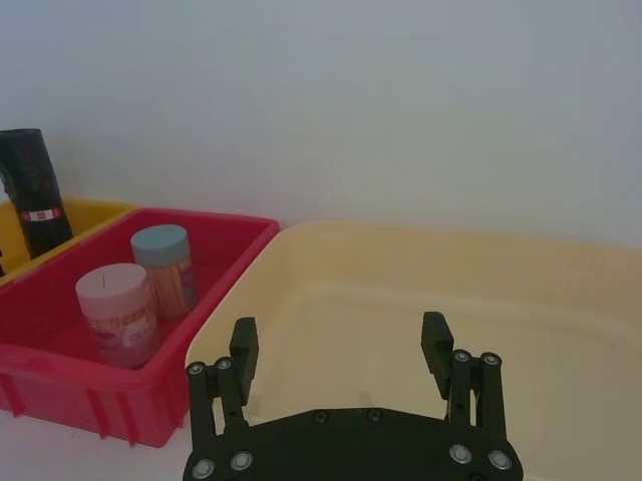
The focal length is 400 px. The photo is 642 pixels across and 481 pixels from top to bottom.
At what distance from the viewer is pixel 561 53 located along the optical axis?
0.31 meters

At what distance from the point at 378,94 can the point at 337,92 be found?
0.125 ft

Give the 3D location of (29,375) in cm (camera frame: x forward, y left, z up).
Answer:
(23.5, 17.6, -8.1)

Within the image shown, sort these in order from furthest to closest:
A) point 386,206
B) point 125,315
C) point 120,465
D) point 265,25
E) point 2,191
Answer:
point 2,191
point 386,206
point 265,25
point 125,315
point 120,465

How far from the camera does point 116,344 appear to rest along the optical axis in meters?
0.30

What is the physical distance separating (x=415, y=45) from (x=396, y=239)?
0.568ft

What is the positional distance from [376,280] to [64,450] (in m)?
0.29

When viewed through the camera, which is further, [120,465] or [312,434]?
[120,465]

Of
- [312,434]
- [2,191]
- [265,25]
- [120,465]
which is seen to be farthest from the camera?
[2,191]

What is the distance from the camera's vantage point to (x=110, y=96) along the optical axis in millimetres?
422

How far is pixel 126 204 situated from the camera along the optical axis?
465 millimetres

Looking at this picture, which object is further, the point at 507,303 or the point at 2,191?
the point at 2,191

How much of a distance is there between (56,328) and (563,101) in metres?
0.48

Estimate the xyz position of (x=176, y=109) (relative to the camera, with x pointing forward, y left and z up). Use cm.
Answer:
(41.2, 15.4, 13.8)

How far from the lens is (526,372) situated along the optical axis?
302mm

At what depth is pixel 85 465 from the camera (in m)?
0.25

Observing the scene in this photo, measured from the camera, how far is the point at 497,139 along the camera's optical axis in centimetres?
35.0

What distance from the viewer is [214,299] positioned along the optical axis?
29.5 cm

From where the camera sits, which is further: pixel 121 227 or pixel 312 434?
pixel 121 227

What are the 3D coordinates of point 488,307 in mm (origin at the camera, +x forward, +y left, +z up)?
(370, -156, -63)

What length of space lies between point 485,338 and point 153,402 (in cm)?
26.2

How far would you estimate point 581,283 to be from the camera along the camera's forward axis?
0.34 m

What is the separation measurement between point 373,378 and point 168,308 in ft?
0.65
